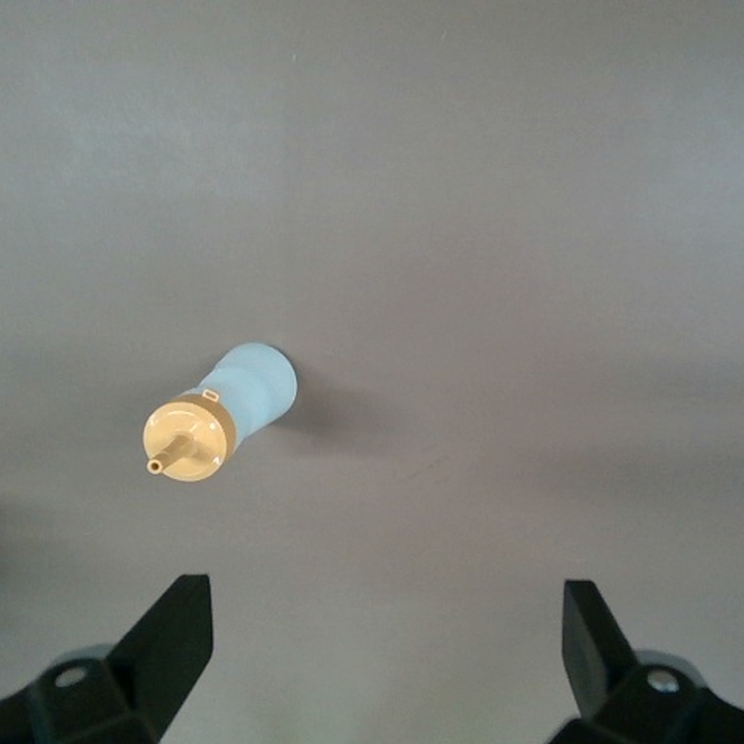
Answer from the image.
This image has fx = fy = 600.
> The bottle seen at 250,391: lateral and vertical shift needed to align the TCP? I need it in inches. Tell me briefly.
It needs 4.5 inches left and 0.7 inches up.
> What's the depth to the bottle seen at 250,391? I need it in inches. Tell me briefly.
I'd say 16.6 inches.
